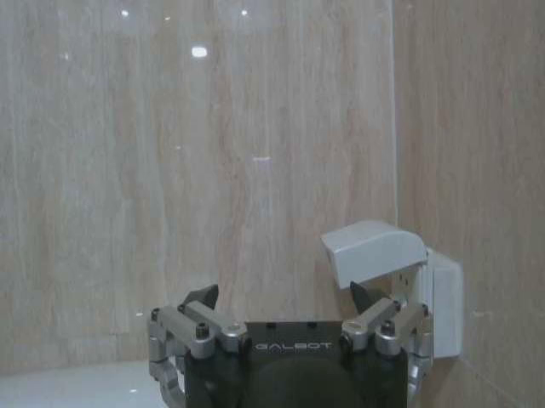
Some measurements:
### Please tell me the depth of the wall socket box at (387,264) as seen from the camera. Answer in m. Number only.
0.29

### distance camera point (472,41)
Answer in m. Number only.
0.32

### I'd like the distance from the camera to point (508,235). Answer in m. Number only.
0.27

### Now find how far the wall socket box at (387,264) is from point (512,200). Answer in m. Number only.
0.13

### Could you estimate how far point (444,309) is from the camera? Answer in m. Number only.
0.33

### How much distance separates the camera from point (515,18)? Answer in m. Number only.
0.26

